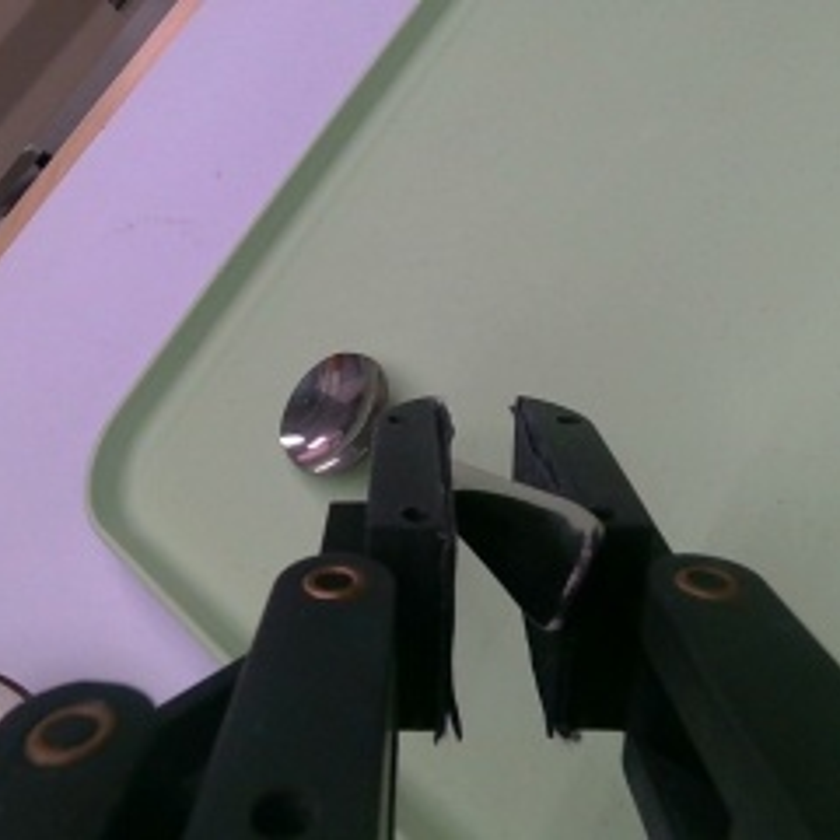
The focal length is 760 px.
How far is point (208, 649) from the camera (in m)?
0.204
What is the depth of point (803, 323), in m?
0.163
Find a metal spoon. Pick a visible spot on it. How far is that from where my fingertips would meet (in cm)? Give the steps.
Where the fingertips would meet: pixel (464, 470), depth ≈ 11.4 cm
Metal spoon: pixel (341, 393), depth ≈ 21.2 cm
Ahead = object depth − fingertip depth = 21.2 − 11.4 = 9.8 cm
Right of the fingertips ≈ -2.6 cm
Down from the fingertips ≈ -1.5 cm
Distance = √(ahead² + right² + down²) = √(9.8² + (-2.6)² + (-1.5)²) = 10.2 cm
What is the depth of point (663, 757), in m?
0.073
